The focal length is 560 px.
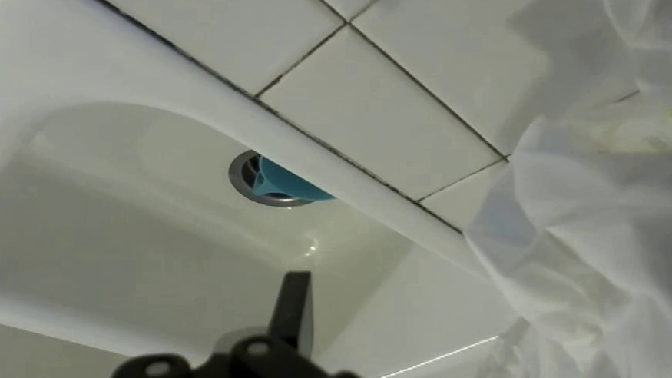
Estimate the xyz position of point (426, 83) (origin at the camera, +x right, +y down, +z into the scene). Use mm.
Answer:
(39, -45, 241)

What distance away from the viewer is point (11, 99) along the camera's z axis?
256mm

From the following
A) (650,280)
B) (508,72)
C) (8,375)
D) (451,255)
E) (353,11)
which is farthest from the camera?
(8,375)

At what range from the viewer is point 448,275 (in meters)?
0.567

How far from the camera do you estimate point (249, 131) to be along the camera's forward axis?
271 millimetres

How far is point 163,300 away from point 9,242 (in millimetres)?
171

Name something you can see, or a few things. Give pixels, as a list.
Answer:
- crumpled white tissue [664, 247]

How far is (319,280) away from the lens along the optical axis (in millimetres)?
746

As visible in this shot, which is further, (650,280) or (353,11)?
(353,11)

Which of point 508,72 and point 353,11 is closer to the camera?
point 353,11

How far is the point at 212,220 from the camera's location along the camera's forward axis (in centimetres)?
71.0

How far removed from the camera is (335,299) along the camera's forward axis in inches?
27.82

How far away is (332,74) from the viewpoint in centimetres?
24.1

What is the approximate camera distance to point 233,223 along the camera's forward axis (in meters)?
0.723

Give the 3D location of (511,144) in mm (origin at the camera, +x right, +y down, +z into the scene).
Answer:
(85, -21, 272)

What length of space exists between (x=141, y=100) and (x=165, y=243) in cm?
44.7

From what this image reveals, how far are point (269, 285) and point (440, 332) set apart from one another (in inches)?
10.91

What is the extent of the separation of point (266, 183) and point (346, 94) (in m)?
0.312
